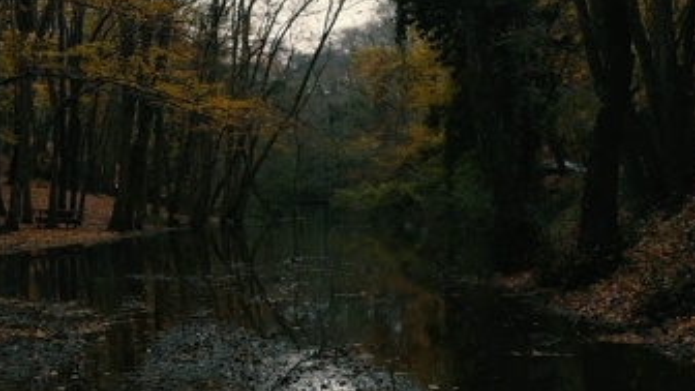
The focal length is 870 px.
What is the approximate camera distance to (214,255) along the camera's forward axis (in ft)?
87.8

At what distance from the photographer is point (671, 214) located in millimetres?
17467

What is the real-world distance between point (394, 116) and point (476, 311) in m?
36.4

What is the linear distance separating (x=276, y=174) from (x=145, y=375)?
162ft

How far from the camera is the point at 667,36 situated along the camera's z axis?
1819 centimetres

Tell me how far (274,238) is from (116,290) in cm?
1888

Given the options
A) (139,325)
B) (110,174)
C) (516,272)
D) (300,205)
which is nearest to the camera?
(139,325)

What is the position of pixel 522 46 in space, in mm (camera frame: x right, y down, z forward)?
(4329, -3708, 21794)

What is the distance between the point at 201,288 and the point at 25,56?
11.1m

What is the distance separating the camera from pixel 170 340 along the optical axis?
11493mm

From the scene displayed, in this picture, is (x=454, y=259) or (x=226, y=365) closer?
(x=226, y=365)

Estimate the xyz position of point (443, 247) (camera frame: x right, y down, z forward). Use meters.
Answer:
(3.18, 1.72, 29.12)

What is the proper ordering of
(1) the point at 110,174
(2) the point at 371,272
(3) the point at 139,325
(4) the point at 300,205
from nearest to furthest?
(3) the point at 139,325 < (2) the point at 371,272 < (1) the point at 110,174 < (4) the point at 300,205

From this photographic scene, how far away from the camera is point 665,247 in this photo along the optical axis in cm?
1477

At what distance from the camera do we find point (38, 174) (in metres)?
46.6

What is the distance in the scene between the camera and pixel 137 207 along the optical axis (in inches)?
1374

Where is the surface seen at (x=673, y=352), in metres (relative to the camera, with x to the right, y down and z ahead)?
(3.73, 1.81, 10.22)

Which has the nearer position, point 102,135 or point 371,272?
point 371,272

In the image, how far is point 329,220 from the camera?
52924mm

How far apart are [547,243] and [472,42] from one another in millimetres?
4003

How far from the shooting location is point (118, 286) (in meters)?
17.7

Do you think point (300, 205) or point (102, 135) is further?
point (300, 205)

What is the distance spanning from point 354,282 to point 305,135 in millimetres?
37275
